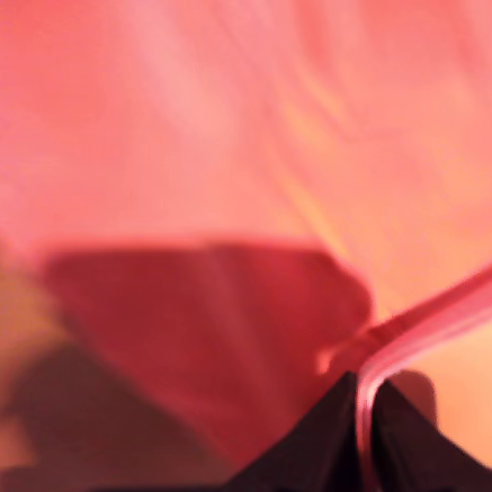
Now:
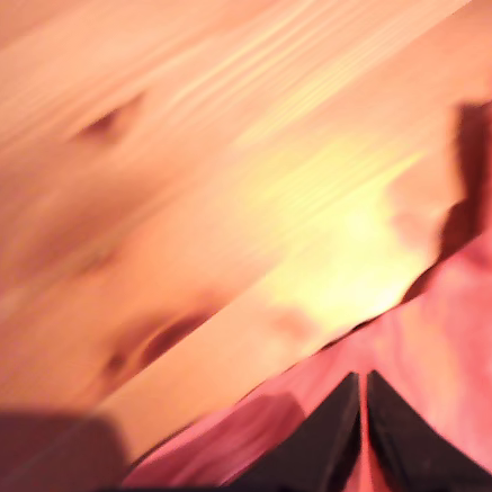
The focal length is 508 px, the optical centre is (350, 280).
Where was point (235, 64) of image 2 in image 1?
out of view
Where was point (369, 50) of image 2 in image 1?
out of view
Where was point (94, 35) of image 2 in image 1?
out of view
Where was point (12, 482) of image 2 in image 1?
out of view
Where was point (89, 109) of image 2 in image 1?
out of view
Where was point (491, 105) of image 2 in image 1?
out of view
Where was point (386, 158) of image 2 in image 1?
out of view
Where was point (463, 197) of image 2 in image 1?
out of view
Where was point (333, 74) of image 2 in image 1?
out of view
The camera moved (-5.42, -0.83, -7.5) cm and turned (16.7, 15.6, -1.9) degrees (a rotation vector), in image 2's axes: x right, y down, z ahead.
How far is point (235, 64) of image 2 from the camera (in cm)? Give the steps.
Match in image 1: out of view, so can't triangulate
Depth by eye ≈ 22.1 cm
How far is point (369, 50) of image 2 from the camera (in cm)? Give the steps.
Match in image 1: out of view, so can't triangulate
Depth by eye ≈ 23.4 cm
